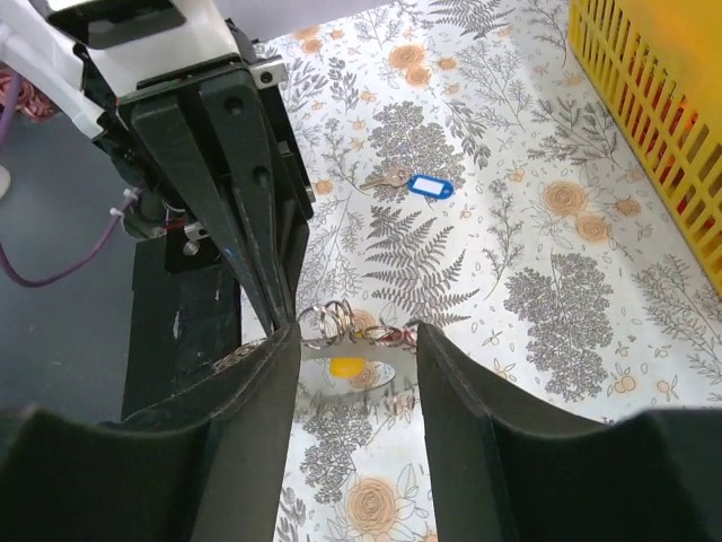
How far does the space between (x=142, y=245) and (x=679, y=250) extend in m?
0.55

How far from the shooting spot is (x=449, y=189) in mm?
457

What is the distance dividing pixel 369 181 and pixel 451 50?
0.21 metres

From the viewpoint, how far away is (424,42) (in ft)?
1.86

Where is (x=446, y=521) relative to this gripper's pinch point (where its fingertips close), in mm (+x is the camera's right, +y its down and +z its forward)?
(20, 35, -51)

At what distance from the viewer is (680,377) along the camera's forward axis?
0.34 m

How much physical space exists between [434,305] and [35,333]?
449 millimetres

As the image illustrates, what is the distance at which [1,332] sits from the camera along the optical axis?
1.675ft

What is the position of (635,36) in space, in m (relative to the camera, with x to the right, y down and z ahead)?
(0.227, -0.198, 0.362)

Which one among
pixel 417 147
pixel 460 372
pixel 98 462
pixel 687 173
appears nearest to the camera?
pixel 98 462

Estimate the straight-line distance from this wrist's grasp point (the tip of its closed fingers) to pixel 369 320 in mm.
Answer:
267

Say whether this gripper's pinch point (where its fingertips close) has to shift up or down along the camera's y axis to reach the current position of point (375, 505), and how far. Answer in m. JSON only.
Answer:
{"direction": "down", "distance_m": 0.161}

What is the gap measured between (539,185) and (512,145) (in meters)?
0.06

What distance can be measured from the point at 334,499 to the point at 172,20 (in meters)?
0.34

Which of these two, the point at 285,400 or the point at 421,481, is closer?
the point at 285,400

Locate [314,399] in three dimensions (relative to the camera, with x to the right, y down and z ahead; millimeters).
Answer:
(-42, 109, 393)

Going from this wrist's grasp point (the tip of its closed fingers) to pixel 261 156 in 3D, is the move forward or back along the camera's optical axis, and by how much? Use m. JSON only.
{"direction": "forward", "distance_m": 0.054}

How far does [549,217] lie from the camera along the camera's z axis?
0.42m

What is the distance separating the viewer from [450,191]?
456 mm

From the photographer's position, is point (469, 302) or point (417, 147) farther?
point (417, 147)

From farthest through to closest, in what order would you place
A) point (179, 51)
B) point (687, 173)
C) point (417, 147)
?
1. point (417, 147)
2. point (687, 173)
3. point (179, 51)

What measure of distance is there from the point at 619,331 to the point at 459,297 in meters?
0.13

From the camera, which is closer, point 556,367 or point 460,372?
point 460,372

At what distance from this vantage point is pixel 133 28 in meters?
0.18

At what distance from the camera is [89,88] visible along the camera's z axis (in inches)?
12.61

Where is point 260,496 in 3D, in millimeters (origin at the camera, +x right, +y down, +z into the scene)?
(-21, 46, 92)

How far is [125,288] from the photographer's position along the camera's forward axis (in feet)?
1.63
